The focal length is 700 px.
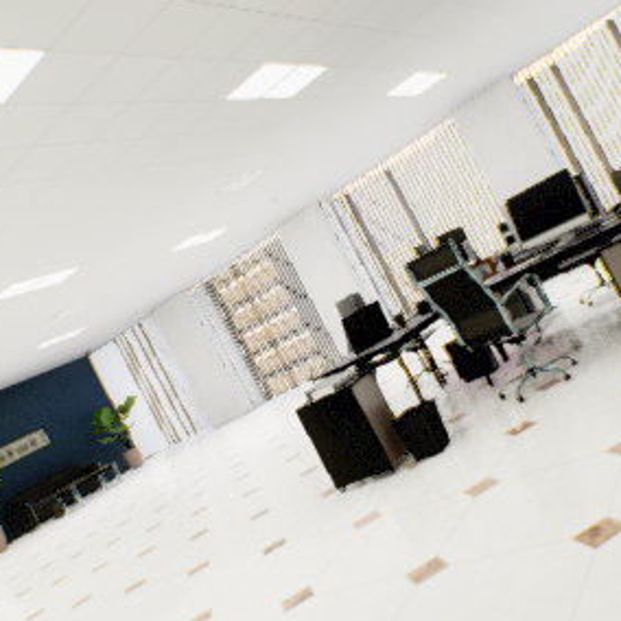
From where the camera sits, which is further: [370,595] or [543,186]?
[543,186]

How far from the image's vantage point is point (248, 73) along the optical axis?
5.25 meters

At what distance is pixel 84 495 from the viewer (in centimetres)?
1586

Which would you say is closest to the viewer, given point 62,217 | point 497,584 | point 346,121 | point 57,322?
point 497,584

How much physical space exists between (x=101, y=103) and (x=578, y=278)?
6701 mm

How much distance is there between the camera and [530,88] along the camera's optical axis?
11.4m

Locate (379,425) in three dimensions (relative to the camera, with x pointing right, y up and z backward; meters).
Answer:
(0.46, -0.77, -4.66)

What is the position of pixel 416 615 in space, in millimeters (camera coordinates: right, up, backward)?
(390, -1125, -2584)

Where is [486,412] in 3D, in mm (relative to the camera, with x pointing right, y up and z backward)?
(1229, -713, -4915)

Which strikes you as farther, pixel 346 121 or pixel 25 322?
pixel 25 322

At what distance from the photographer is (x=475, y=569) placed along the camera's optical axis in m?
2.70

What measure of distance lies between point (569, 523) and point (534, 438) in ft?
3.94

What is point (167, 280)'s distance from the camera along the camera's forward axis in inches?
500

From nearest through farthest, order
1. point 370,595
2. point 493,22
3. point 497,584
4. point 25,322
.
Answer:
point 497,584
point 370,595
point 493,22
point 25,322

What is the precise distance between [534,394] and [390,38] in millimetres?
3387

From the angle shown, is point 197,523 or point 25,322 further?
point 25,322

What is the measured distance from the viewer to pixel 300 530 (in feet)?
14.5

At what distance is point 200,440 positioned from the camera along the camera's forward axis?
14.8 m

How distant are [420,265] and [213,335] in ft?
36.3

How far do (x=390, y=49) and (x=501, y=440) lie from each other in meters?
3.96

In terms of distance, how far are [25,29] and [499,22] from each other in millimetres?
5665

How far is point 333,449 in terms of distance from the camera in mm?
4702

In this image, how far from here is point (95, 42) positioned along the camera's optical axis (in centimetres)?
374
